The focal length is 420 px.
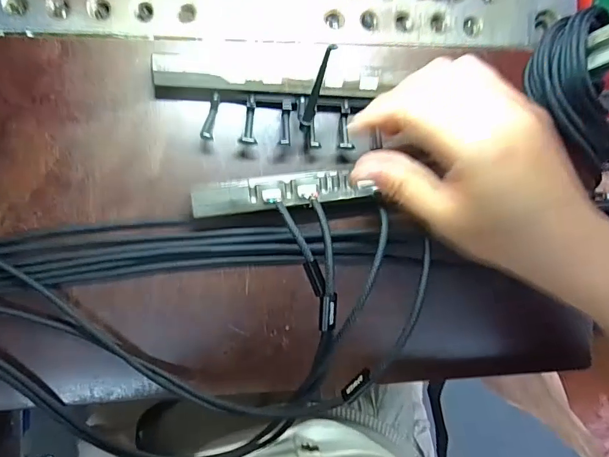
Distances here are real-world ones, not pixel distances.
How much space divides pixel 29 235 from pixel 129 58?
0.13 metres

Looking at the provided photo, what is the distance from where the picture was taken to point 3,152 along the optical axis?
0.792ft

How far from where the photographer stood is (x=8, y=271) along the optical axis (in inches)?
9.34

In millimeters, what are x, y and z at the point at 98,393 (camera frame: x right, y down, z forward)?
(-132, 106, 257)

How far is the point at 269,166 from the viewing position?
0.890 ft

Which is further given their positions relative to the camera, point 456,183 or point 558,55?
point 558,55

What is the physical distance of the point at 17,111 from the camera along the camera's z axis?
0.24m

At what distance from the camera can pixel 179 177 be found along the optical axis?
0.852 feet

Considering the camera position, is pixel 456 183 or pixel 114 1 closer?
pixel 456 183

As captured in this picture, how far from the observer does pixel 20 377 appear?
248mm

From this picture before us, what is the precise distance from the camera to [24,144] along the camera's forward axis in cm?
24.3

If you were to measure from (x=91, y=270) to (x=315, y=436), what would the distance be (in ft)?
0.60

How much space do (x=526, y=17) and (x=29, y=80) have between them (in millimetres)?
332

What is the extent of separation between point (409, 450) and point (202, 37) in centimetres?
37.9

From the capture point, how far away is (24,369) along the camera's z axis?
0.25 meters

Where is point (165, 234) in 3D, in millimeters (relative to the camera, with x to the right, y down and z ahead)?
(-89, 4, 260)

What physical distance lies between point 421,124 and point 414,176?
1.00 inches

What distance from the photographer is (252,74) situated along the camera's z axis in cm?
24.8

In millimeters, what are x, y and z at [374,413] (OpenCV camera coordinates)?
(63, 168, 385)

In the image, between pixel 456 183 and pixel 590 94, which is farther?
pixel 590 94

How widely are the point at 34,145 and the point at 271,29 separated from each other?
16.7 cm
